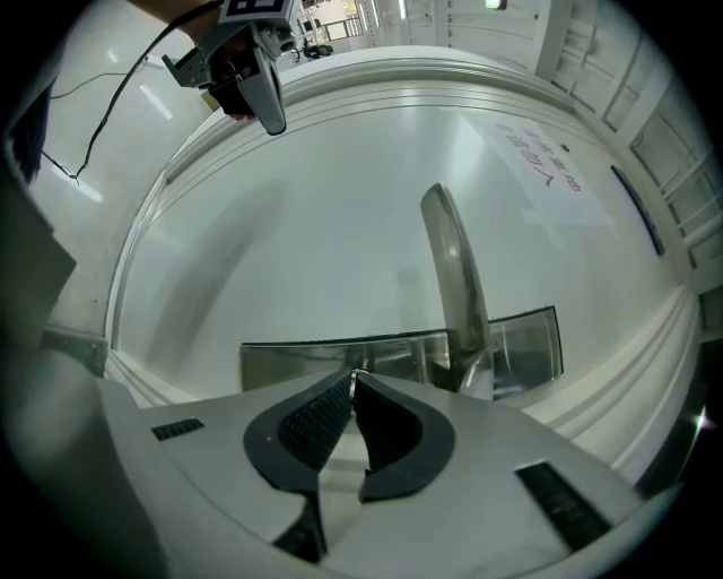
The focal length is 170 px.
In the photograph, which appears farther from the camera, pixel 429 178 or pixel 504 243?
pixel 429 178

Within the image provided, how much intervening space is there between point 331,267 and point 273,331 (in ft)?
0.30

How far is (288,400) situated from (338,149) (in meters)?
0.32

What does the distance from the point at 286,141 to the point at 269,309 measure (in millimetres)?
345

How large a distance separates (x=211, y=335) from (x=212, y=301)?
47mm

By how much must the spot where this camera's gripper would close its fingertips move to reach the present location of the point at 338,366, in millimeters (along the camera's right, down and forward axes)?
(-12, 15, 32)

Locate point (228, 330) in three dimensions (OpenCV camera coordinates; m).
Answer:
(-0.161, 0.052, 0.176)

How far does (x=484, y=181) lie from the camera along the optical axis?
169mm

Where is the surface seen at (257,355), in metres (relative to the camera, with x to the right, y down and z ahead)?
(-0.109, 0.071, 0.158)

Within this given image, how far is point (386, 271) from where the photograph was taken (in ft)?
0.53

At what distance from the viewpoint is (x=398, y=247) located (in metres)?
0.17

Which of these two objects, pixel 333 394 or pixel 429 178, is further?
pixel 429 178

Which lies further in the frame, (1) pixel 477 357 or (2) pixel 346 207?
(2) pixel 346 207

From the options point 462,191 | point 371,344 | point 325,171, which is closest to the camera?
point 371,344

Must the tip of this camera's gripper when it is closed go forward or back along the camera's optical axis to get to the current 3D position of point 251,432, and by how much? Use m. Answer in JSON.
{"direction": "back", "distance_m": 0.066}

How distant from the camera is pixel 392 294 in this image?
15.4cm

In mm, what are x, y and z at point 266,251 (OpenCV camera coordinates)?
(-118, -46, 195)

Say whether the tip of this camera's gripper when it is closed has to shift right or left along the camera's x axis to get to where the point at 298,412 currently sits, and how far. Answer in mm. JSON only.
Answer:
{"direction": "left", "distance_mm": 17}

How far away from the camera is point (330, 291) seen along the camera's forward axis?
0.17 m

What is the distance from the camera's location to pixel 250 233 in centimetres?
21.1

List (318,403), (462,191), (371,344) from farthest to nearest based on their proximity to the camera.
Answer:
(462,191)
(371,344)
(318,403)

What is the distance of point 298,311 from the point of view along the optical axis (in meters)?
0.17

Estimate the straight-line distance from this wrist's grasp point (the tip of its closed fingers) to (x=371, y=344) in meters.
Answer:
0.04

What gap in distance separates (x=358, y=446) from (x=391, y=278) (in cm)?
14.7

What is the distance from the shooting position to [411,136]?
212 millimetres

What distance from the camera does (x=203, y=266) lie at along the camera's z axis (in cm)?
21.7

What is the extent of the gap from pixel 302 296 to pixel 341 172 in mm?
178
